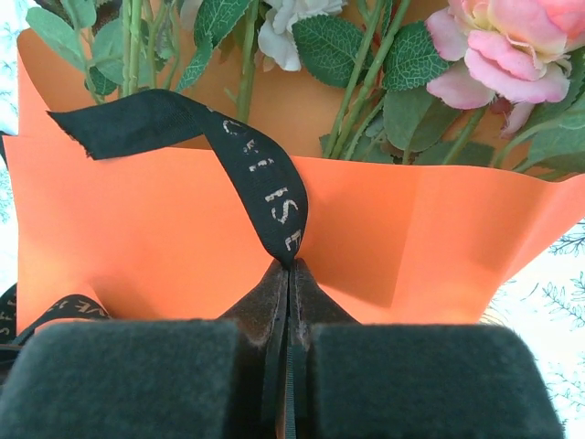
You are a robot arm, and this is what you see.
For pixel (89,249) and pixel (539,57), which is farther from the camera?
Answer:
pixel (89,249)
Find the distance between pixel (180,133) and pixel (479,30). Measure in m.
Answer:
~0.115 m
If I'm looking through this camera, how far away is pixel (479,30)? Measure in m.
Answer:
~0.115 m
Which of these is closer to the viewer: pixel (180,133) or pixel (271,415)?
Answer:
pixel (271,415)
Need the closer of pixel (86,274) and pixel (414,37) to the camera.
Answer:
pixel (414,37)
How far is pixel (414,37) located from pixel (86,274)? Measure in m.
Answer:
~0.208 m
